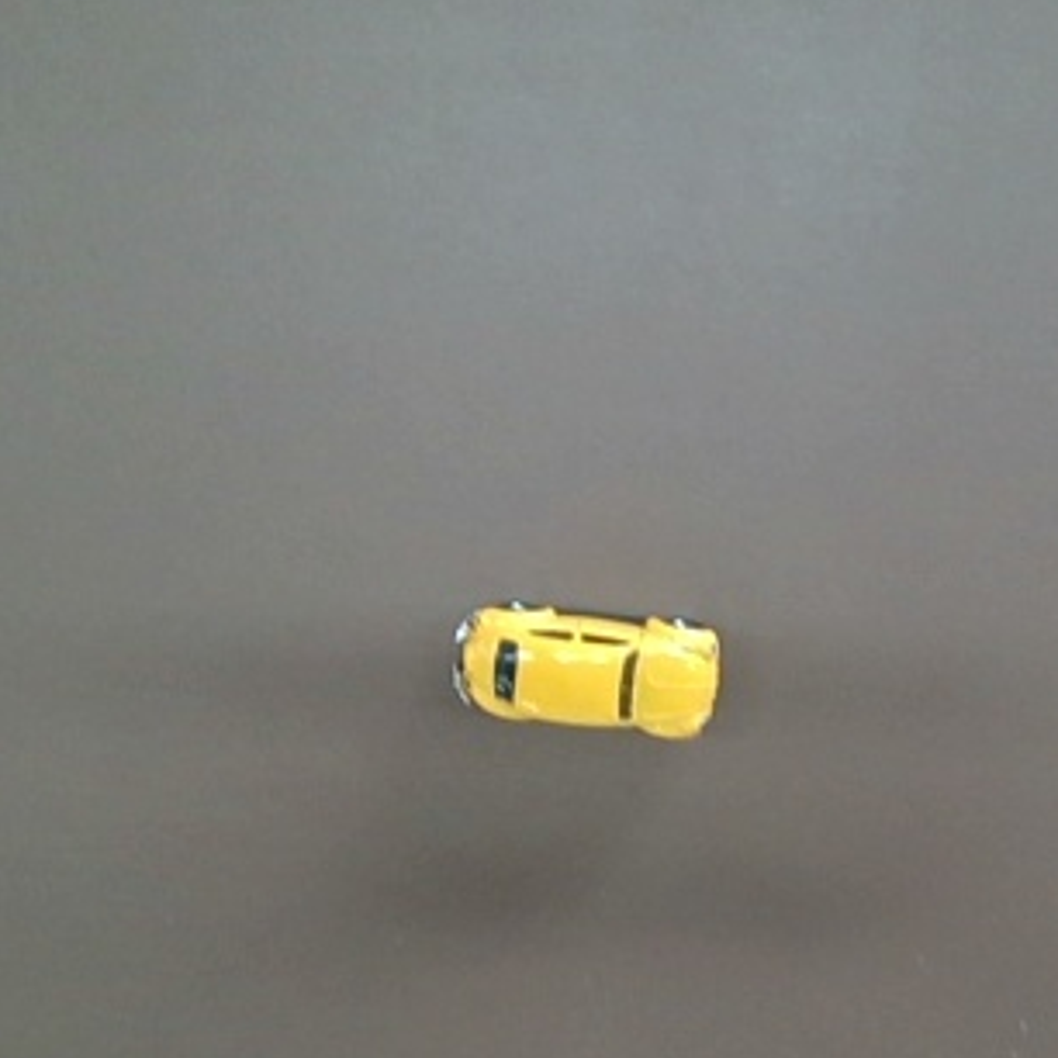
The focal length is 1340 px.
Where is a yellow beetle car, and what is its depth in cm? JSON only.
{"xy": [565, 665], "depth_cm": 53.8}
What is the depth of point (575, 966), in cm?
60.9
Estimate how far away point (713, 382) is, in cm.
53.8
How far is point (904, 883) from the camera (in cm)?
60.0
